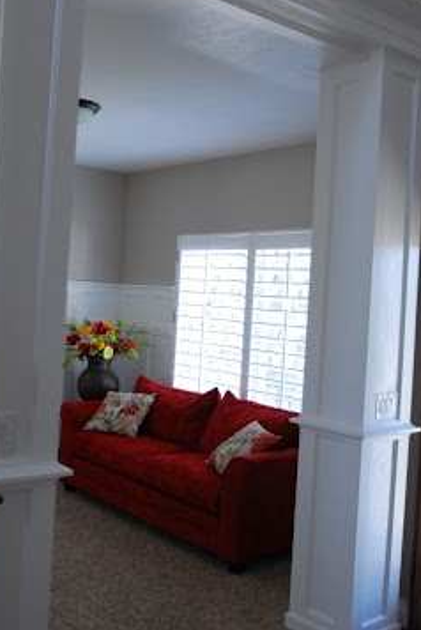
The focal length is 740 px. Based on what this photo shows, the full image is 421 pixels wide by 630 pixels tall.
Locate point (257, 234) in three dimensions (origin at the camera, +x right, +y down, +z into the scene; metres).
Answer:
(0.37, -0.65, 5.93)

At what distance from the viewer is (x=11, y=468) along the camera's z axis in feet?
6.81

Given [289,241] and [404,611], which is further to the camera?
[289,241]

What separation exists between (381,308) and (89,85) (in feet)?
7.05

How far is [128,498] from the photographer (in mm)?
4826

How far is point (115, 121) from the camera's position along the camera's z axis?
5074 millimetres

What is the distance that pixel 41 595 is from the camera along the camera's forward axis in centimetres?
216

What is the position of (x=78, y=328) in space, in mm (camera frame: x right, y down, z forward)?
(-1183, 116, 6589)

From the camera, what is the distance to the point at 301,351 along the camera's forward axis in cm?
546

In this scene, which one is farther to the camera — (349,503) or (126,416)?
(126,416)

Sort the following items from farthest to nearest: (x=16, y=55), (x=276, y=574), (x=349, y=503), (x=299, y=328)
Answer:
1. (x=299, y=328)
2. (x=276, y=574)
3. (x=349, y=503)
4. (x=16, y=55)

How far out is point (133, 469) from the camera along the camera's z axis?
4.80 meters

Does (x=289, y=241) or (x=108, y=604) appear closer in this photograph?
(x=108, y=604)

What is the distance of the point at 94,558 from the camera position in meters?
4.13

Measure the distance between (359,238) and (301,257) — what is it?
2286mm

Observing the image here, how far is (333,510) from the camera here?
333cm

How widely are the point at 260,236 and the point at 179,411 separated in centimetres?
153

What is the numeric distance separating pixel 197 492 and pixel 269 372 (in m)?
1.64

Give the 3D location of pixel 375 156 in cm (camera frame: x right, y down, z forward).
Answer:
(71, -69, 321)

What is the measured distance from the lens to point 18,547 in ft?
6.97

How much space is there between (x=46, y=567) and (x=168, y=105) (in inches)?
125

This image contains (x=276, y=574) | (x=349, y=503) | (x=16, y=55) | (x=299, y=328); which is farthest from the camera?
(x=299, y=328)

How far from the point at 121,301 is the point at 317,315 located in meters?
4.18
